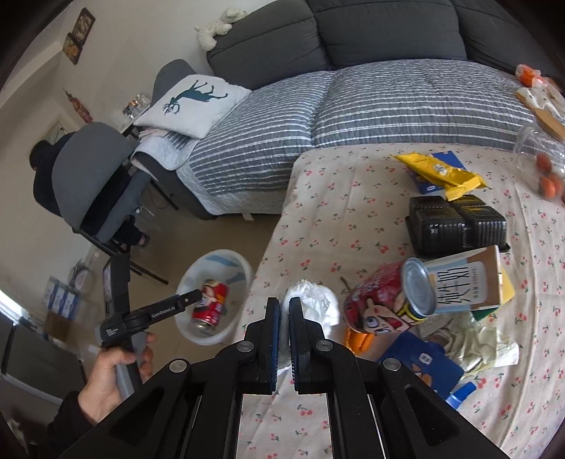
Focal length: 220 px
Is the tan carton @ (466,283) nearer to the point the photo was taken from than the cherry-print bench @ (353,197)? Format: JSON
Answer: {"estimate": true}
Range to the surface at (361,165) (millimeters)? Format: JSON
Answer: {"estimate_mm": 351}
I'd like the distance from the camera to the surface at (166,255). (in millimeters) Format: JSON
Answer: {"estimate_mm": 1112}
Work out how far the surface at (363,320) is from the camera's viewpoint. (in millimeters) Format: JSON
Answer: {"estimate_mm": 181}
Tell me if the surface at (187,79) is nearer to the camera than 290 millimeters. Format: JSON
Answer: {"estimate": false}
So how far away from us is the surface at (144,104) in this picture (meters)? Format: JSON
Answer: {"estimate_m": 1.273}
